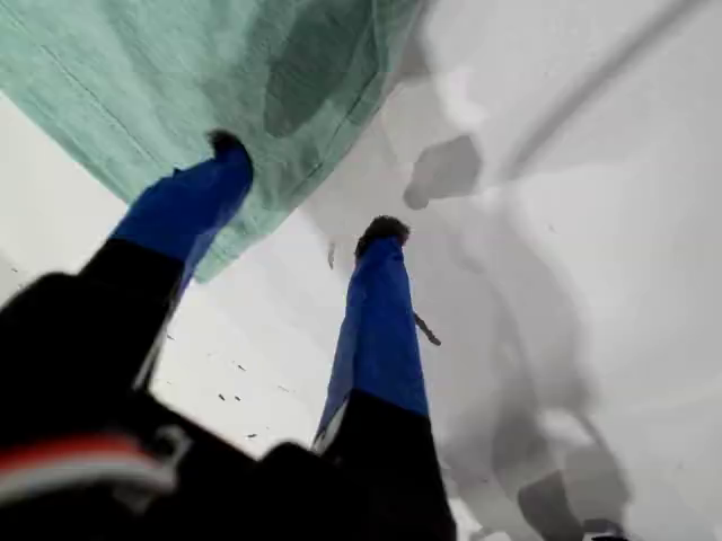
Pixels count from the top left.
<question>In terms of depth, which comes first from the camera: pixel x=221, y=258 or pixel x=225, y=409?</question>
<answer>Pixel x=221, y=258</answer>
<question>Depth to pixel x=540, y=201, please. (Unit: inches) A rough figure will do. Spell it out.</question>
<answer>Six inches</answer>
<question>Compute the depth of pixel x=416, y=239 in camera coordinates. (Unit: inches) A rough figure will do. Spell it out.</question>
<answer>Seven inches</answer>
